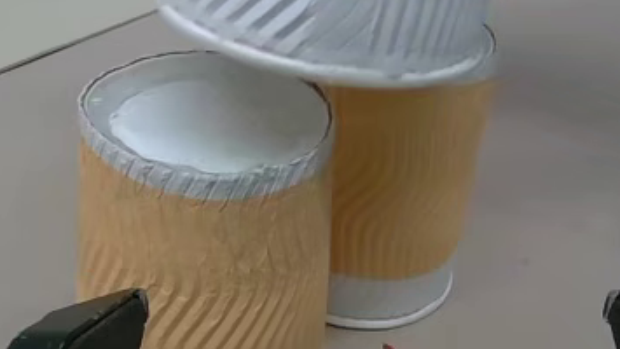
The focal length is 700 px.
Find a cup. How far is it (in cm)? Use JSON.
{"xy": [203, 145], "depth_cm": 14.4}
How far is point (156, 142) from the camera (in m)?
0.143
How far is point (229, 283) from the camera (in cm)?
15.2
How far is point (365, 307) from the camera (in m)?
0.223
